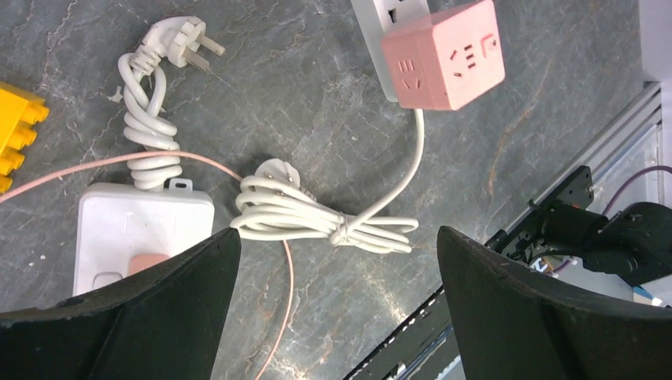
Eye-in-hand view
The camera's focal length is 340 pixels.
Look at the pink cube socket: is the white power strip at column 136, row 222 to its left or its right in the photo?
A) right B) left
B
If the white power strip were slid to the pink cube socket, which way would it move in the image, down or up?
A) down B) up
B
